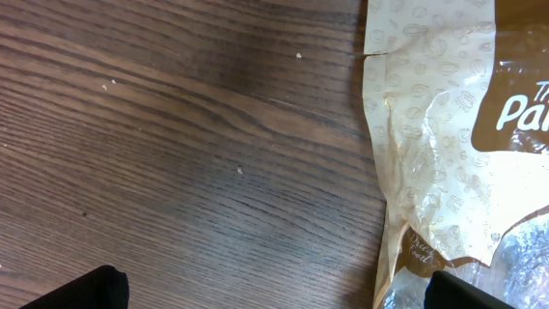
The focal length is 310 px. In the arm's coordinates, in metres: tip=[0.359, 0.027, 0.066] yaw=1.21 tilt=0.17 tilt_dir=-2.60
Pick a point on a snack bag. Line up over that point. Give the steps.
Snack bag: pixel (472, 88)
Going straight down, the gripper lands at: (290, 191)
Offset right in the image ~ 0.066 m
Offset up in the image ~ 0.056 m
Image right, in the arm's axes = (cos(yaw), sin(yaw)) = (cos(1.21), sin(1.21)) = (0.353, 0.936)
Image up, in the arm's axes = (-sin(yaw), cos(yaw)) = (-0.936, 0.353)
Move = offset right * image right + offset up * image up = 0.066 * (0.353, 0.936) + 0.056 * (-0.936, 0.353) = (-0.029, 0.082) m
Target = tip + move = (0.359, 0.027) + (-0.029, 0.082) = (0.330, 0.109) m
Length of the move = sqrt((-0.029)**2 + 0.082**2) = 0.087 m
Lined up already (within 0.02 m)? 0.087 >= 0.02, so no
